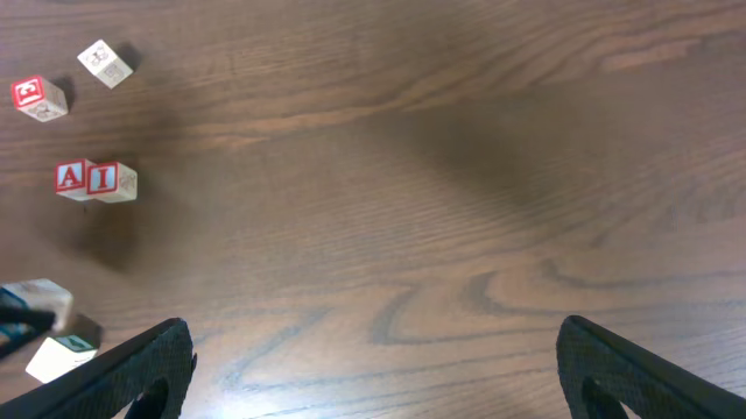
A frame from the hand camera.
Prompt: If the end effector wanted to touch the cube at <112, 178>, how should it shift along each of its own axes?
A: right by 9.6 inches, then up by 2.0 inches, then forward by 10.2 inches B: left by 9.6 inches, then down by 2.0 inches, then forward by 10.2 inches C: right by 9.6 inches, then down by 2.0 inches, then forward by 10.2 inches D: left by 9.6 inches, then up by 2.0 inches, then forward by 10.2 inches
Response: B

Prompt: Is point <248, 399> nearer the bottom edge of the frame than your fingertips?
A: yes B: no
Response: A

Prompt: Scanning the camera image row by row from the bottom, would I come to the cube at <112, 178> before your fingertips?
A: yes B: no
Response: B

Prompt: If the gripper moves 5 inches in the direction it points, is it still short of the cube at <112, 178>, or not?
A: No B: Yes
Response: B

